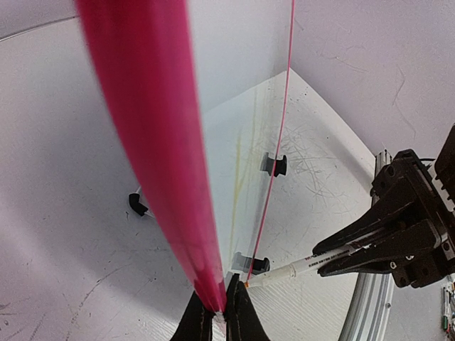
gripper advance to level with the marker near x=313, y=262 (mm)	35
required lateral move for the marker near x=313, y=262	right
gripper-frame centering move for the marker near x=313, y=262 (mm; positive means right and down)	58, 27
